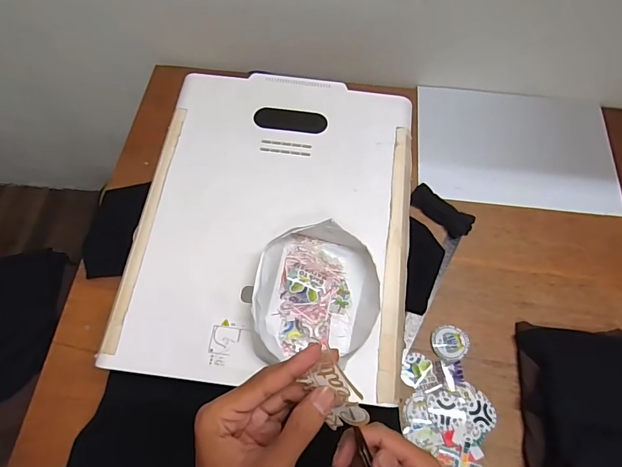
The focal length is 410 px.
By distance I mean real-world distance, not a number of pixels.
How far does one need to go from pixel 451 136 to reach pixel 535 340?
522 mm

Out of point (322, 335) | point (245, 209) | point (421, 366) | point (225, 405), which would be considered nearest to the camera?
point (225, 405)

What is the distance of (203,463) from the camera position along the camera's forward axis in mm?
277

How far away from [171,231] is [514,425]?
628 millimetres

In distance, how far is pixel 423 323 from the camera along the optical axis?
2.377 feet

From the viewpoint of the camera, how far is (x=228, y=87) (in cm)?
71.2

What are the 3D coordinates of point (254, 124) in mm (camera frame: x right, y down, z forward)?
(-95, -182, 685)

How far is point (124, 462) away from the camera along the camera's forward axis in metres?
0.638

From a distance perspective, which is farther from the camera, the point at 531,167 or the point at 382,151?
the point at 531,167

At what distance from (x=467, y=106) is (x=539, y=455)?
717 mm

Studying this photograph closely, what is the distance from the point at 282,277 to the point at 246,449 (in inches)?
11.95

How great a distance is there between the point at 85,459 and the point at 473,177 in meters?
0.960

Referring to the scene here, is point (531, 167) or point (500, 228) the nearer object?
point (500, 228)

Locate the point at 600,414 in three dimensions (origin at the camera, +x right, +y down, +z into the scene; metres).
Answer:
(0.476, 0.298, 0.673)

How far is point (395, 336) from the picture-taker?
21.88 inches

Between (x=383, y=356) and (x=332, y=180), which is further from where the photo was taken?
(x=332, y=180)

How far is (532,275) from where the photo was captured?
29.78 inches

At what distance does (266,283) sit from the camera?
528 mm

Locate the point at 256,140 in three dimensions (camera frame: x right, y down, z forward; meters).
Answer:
(-0.089, -0.153, 0.673)

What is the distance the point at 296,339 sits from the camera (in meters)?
0.539

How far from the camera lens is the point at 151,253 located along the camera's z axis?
594 millimetres

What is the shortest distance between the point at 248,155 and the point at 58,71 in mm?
1602

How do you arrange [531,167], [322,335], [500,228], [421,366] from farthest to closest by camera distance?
[531,167]
[500,228]
[421,366]
[322,335]
